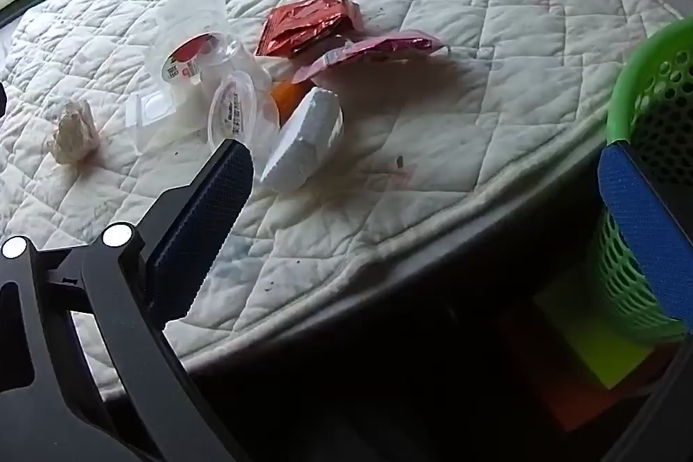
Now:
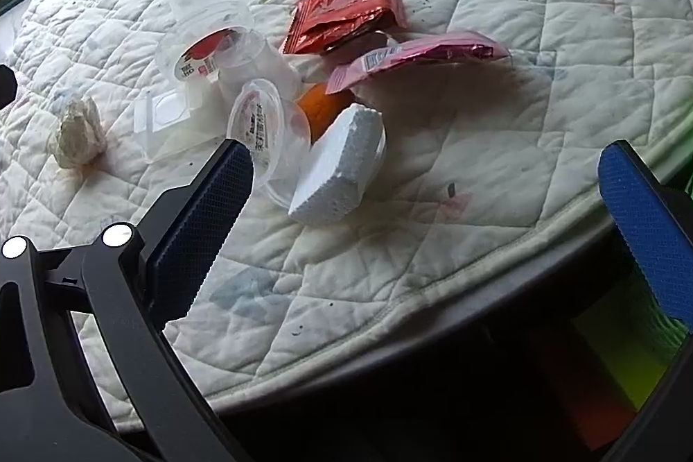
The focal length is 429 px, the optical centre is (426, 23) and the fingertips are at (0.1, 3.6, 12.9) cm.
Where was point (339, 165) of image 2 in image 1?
[300, 131]
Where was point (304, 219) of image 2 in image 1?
[274, 186]
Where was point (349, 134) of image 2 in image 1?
[309, 109]
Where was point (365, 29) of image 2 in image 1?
[327, 33]
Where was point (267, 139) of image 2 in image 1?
[242, 123]
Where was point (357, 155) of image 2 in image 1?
[315, 125]
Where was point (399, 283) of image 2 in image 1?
[355, 239]
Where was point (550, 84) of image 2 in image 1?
[488, 74]
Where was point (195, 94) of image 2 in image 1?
[180, 93]
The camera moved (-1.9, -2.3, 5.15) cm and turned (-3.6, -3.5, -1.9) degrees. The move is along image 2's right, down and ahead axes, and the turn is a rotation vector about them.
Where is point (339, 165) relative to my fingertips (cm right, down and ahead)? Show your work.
Same point in image 1: (300, 131)
Lens distortion: small
Without the rotation = (300, 131) rotated by (3.6, 3.5, 1.9) degrees = (327, 98)
Disparity in y = 98 - 165 = -67 px
Pixels from centre = 98 - 23 = 75 px
Depth = (focal length * move down - pixels from centre * move ahead) / disparity = (429 * (-2.3) - 75 * 5.15) / (-67) = (-986.7 - 386.25) / (-67) = -1372.95 / (-67) = 20.5 cm
Right of the camera ~ -4.3 cm
Down from the camera ~ 7.1 cm
From the fingertips = (right, down, depth) - fingertips = (-4.3, 7.1, 20.5) - (0.1, 3.6, 12.9) = (-4.4, 3.5, 7.6) cm
Between the fingers? no
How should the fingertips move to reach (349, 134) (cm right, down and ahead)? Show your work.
Same point in image 1: (309, 109)
Lens distortion: small
Without the rotation = (309, 109) rotated by (3.6, 3.5, 1.9) degrees = (336, 77)
Disparity in y = 77 - 134 = -57 px
Pixels from centre = 77 - 23 = 54 px
Depth = (focal length * move down - pixels from centre * move ahead) / disparity = (429 * (-2.3) - 54 * 5.15) / (-57) = (-986.7 - 278.1) / (-57) = -1264.8 / (-57) = 22.2 cm
Right of the camera ~ -4.1 cm
Down from the camera ~ 6.0 cm
From the fingertips = (right, down, depth) - fingertips = (-4.1, 6.0, 22.2) - (0.1, 3.6, 12.9) = (-4.2, 2.4, 9.3) cm
Between the fingers? no
